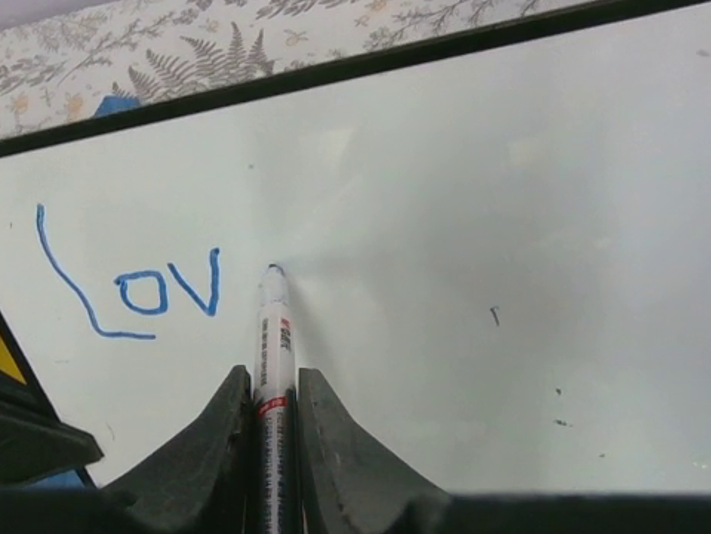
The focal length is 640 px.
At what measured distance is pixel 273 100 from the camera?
0.182 metres

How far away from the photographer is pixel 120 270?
0.714 ft

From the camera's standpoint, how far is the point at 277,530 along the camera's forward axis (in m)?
0.094

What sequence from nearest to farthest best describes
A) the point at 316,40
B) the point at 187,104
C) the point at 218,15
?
the point at 187,104 → the point at 316,40 → the point at 218,15

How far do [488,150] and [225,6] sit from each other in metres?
0.388

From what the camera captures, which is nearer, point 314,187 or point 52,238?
point 314,187

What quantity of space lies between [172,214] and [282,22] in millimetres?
317

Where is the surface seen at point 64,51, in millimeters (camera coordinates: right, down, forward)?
(-247, -183, 527)

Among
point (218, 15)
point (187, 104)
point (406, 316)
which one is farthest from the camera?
point (218, 15)

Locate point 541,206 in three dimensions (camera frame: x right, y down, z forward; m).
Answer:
(0.051, -0.016, 0.186)

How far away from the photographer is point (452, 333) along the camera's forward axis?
8.28 inches

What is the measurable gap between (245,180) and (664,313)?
0.130 meters

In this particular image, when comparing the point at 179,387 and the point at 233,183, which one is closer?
the point at 233,183

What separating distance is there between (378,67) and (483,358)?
0.098 metres

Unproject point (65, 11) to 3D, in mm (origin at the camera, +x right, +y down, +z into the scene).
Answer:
(-259, -228, 556)

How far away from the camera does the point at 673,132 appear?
0.172 metres

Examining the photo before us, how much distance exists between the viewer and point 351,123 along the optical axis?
0.598 feet

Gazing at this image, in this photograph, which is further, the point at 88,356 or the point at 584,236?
the point at 88,356

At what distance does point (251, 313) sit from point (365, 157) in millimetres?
69

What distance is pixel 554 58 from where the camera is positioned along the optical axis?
168mm

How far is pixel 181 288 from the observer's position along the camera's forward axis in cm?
21.8

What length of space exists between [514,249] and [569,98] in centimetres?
4.4

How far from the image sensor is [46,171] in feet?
0.661
